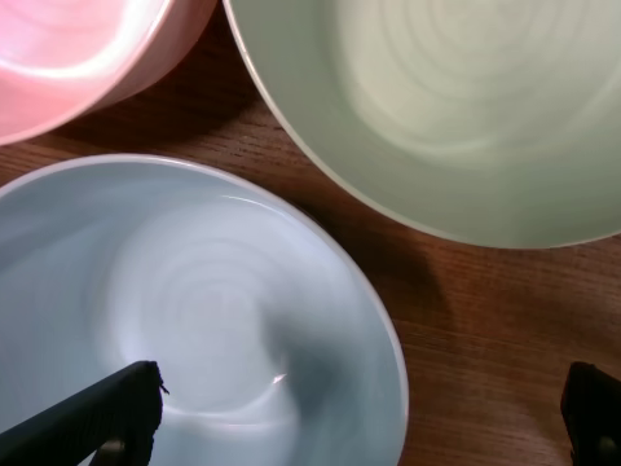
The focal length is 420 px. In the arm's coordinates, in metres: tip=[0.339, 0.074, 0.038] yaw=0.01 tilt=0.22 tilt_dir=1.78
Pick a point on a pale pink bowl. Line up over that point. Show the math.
Pale pink bowl: pixel (51, 57)
Where the gripper would land: (364, 342)
Offset right in the image: about -0.097 m
Offset up in the image: about 0.076 m
Image right, in the arm's axes = (cos(yaw), sin(yaw)) = (cos(0.01), sin(0.01)) = (1.000, 0.010)
Image up, in the arm's axes = (-sin(yaw), cos(yaw)) = (-0.010, 1.000)
Move = offset right * image right + offset up * image up = -0.097 * (1.000, 0.010) + 0.076 * (-0.010, 1.000) = (-0.098, 0.075) m
New position = tip + move = (0.339, 0.074) + (-0.098, 0.075) = (0.241, 0.149) m
Length of the move = sqrt((-0.098)^2 + 0.075^2) = 0.123 m
Lined up to begin with (within 0.02 m)? 0.123 >= 0.02, so no
